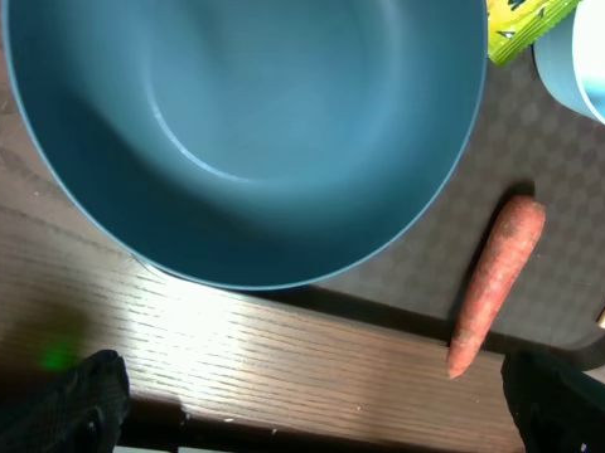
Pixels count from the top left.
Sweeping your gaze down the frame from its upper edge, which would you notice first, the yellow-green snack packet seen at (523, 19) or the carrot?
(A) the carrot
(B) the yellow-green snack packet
B
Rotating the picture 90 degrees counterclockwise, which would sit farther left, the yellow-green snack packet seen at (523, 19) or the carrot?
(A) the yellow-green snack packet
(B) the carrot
A
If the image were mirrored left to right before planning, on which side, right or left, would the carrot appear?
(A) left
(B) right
A
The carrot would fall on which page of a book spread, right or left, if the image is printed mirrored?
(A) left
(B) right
A
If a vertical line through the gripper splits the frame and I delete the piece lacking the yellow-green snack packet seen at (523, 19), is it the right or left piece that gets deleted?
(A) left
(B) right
A
